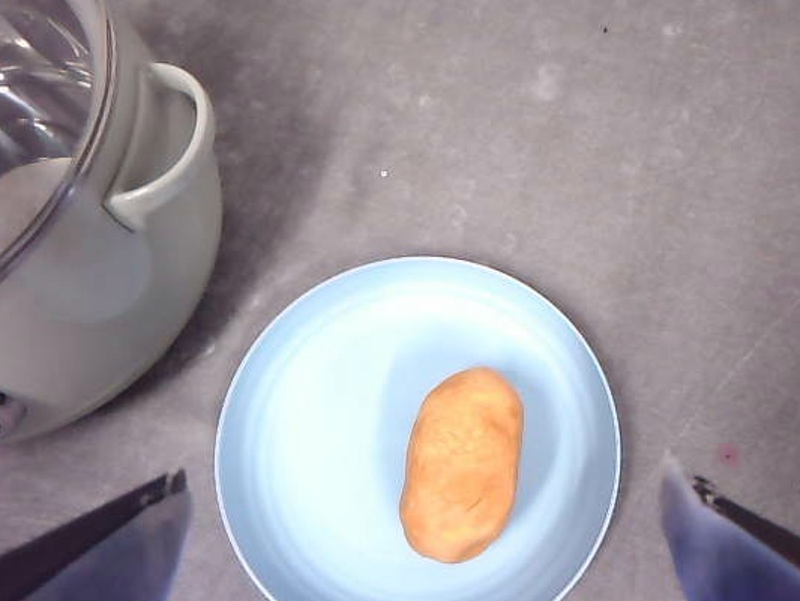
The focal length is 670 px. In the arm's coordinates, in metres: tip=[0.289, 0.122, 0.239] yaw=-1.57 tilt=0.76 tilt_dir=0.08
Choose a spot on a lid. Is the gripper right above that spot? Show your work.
Lid: pixel (23, 62)
Going straight down, the gripper lands at: (461, 591)
Error right in the image ≈ -0.236 m
Error up in the image ≈ 0.268 m
Image right, in the arm's axes = (cos(yaw), sin(yaw)) = (cos(-1.57), sin(-1.57)) = (0.001, -1.000)
Image up, in the arm's axes = (-sin(yaw), cos(yaw)) = (1.000, 0.001)
Move = error right * image right + error up * image up = -0.236 * (0.001, -1.000) + 0.268 * (1.000, 0.001) = (0.268, 0.236) m
Target = tip + move = (0.289, 0.122) + (0.268, 0.236) = (0.557, 0.358) m
Length of the move = sqrt(0.268^2 + 0.236^2) = 0.357 m
Lined up (within 0.02 m)? 0.357 >= 0.02, so no
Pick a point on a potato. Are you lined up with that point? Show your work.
Potato: pixel (467, 433)
Going straight down, the gripper lands at: (461, 591)
Error right in the image ≈ 0.004 m
Error up in the image ≈ 0.063 m
Image right, in the arm's axes = (cos(yaw), sin(yaw)) = (cos(-1.57), sin(-1.57)) = (0.001, -1.000)
Image up, in the arm's axes = (-sin(yaw), cos(yaw)) = (1.000, 0.001)
Move = error right * image right + error up * image up = 0.004 * (0.001, -1.000) + 0.063 * (1.000, 0.001) = (0.063, -0.004) m
Target = tip + move = (0.289, 0.122) + (0.063, -0.004) = (0.352, 0.118) m
Length of the move = sqrt(0.063^2 + (-0.004)^2) = 0.063 m
Lined up (within 0.02 m)? 0.063 >= 0.02, so no
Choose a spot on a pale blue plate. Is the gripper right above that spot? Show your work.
Pale blue plate: pixel (330, 388)
Going straight down, the gripper lands at: (461, 591)
Error right in the image ≈ -0.070 m
Error up in the image ≈ 0.103 m
Image right, in the arm's axes = (cos(yaw), sin(yaw)) = (cos(-1.57), sin(-1.57)) = (0.001, -1.000)
Image up, in the arm's axes = (-sin(yaw), cos(yaw)) = (1.000, 0.001)
Move = error right * image right + error up * image up = -0.070 * (0.001, -1.000) + 0.103 * (1.000, 0.001) = (0.103, 0.070) m
Target = tip + move = (0.289, 0.122) + (0.103, 0.070) = (0.392, 0.192) m
Length of the move = sqrt(0.103^2 + 0.070^2) = 0.125 m
Lined up (within 0.02 m)? 0.125 >= 0.02, so no
